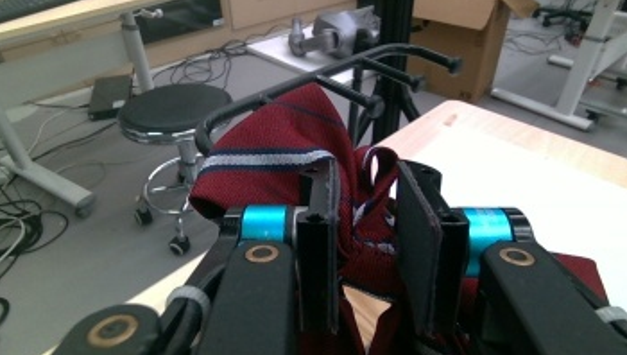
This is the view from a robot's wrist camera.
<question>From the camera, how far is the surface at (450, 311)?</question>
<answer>approx. 7.8 cm</answer>
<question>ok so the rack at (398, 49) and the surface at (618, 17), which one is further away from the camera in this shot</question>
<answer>the surface at (618, 17)</answer>
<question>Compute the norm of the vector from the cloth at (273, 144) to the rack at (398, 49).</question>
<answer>approx. 19.6 cm</answer>
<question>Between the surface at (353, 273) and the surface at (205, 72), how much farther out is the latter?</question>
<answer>approx. 228.4 cm</answer>
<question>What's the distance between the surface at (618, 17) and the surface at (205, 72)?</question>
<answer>approx. 227.8 cm</answer>
